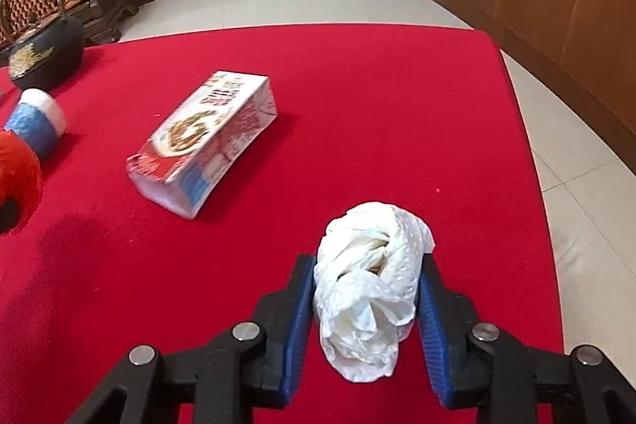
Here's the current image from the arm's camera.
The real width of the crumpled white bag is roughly 3.0 centimetres.
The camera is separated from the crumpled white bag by 8.7 centimetres.
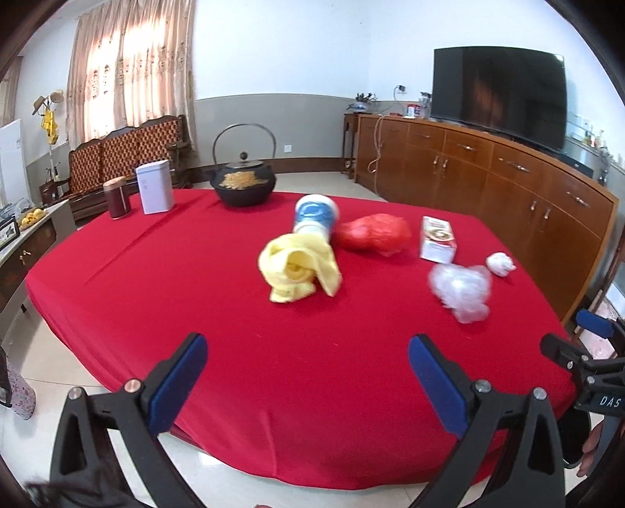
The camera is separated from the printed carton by 34.6 centimetres.
